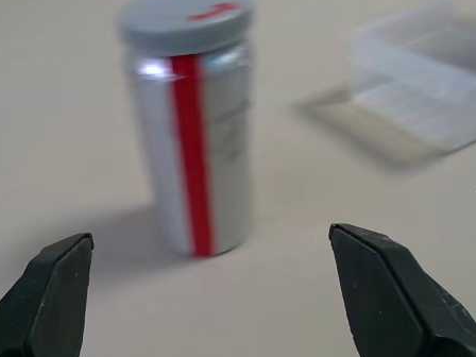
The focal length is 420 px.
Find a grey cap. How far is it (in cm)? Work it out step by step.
Position in the image: (191, 19)
Edge pixels: (119, 26), (252, 14)
Span in pixels = sqrt((252 - 119)^2 + (26 - 14)^2) = 134 px
Real span ≈ 4.5 cm
Distance from the camera = focal length * real span / span in pixels = 420 * 4.5 / 134 = 14.1 cm
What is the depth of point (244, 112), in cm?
16.2
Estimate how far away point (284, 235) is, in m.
0.224
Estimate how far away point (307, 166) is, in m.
0.266
